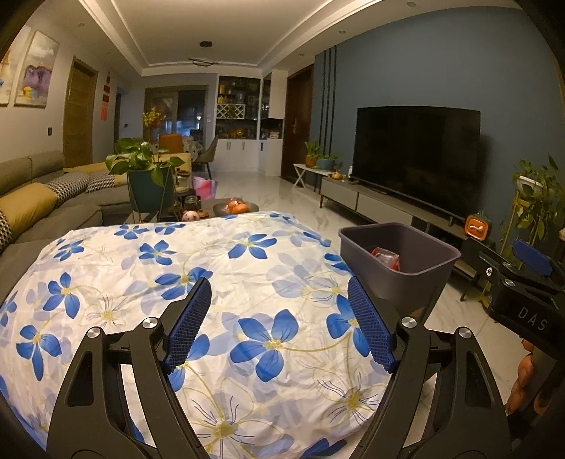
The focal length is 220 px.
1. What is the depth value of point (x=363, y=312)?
About 0.3 feet
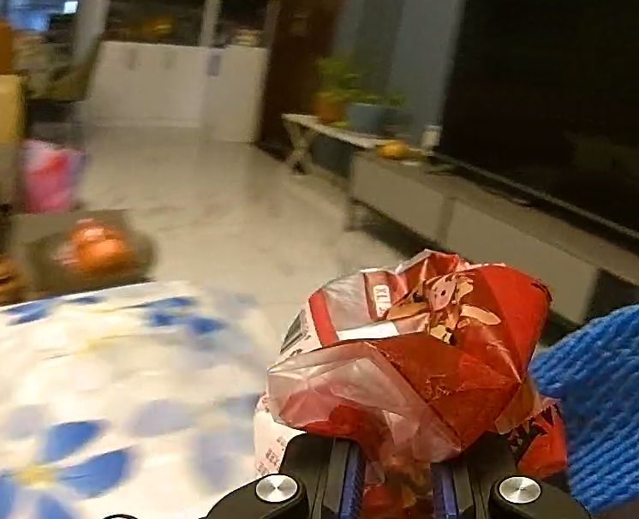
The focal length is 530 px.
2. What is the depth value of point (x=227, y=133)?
About 14.8 feet
